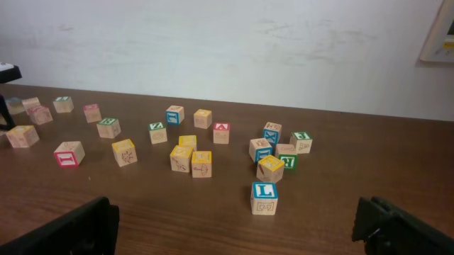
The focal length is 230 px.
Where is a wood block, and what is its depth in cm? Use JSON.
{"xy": [201, 162], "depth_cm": 35.2}
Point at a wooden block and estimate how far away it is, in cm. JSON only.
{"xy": [123, 147], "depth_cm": 38.0}
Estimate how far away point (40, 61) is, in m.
0.672
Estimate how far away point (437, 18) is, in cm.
45.8
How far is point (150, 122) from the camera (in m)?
0.526
